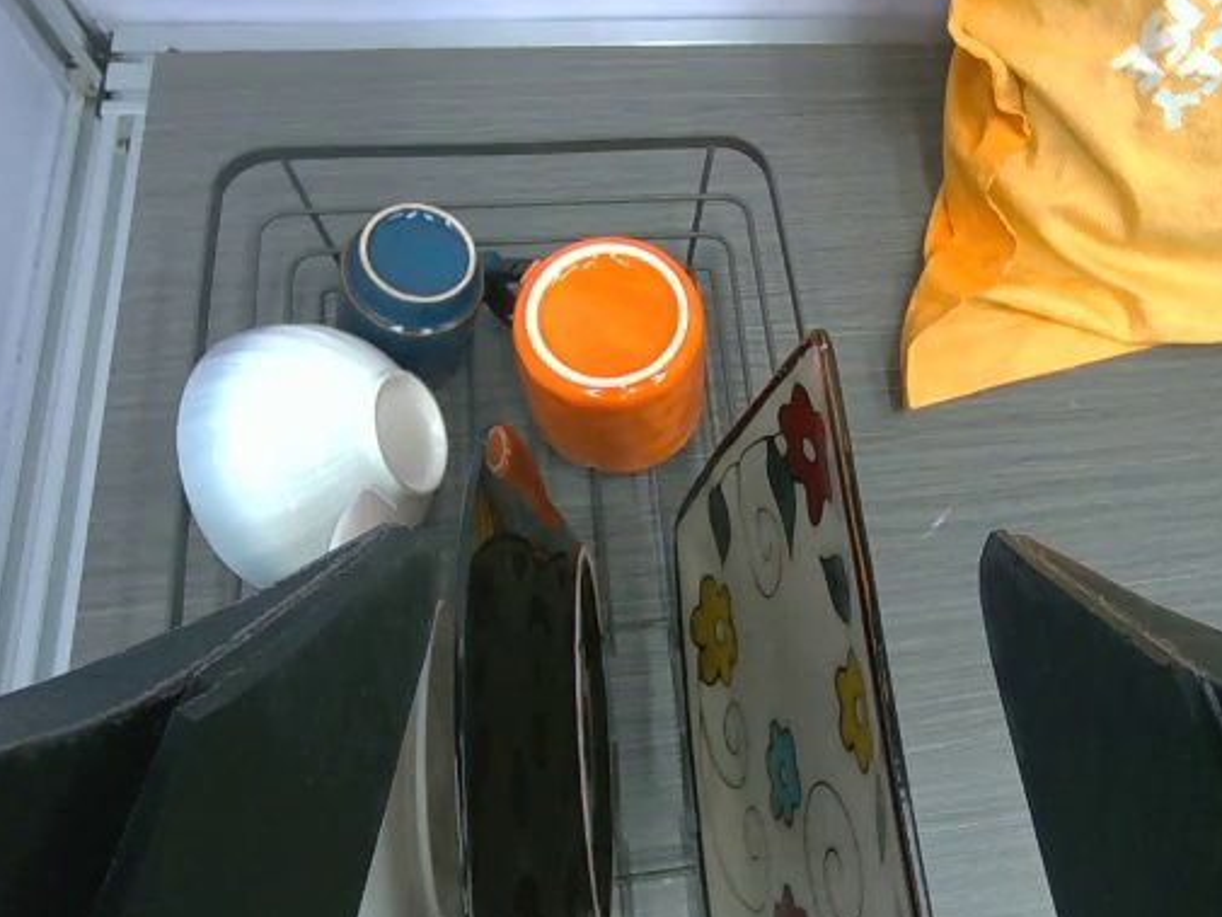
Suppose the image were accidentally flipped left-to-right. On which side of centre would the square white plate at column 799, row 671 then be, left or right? left
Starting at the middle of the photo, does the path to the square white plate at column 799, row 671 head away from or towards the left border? away from
